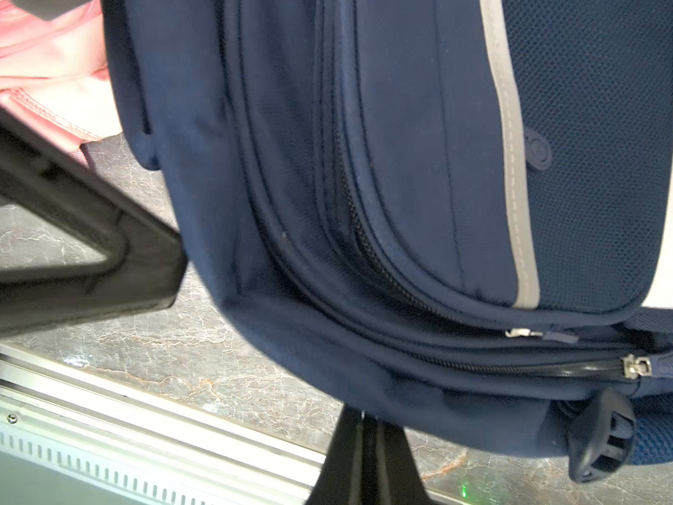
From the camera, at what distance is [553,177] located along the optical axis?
0.307 ft

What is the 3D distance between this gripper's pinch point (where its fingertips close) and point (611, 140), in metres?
0.128

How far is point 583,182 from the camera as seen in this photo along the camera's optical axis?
95 millimetres

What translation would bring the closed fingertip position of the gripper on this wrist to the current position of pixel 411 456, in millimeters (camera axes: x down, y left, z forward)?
(-3, -8, -27)

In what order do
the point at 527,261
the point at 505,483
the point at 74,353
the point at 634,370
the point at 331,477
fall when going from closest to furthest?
the point at 331,477, the point at 527,261, the point at 634,370, the point at 505,483, the point at 74,353

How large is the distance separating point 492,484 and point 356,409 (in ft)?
0.922

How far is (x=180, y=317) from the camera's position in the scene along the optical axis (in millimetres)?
281

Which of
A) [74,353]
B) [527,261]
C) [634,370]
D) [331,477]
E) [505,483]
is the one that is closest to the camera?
[331,477]

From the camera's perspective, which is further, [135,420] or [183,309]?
[135,420]

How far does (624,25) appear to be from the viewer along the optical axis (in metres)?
0.093

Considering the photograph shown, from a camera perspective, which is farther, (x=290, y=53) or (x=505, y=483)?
(x=505, y=483)

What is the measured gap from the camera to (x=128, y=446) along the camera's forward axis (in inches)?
12.94

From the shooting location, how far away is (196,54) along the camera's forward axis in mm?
74

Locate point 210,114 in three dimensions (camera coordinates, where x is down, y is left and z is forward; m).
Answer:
(-0.034, 0.032, 0.077)

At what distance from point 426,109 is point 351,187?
0.031 meters

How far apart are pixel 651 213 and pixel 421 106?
107 millimetres

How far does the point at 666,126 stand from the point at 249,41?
0.515 feet

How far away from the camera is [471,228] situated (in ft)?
0.271

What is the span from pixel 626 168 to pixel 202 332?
0.314 meters

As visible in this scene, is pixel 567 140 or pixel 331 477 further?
pixel 567 140

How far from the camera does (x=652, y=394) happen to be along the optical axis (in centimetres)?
11.6

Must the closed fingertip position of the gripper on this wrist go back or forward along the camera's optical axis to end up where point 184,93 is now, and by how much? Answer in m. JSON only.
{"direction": "back", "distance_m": 0.022}

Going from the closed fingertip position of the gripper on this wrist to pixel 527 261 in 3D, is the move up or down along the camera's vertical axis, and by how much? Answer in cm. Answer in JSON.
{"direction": "up", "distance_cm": 4.6}

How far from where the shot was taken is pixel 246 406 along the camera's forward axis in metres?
0.290

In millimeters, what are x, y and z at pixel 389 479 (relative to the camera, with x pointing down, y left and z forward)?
(48, -12, 64)

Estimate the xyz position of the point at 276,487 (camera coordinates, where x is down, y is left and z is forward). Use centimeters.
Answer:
(22.8, 6.1, 30.6)

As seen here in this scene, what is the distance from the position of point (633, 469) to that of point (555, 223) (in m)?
0.305
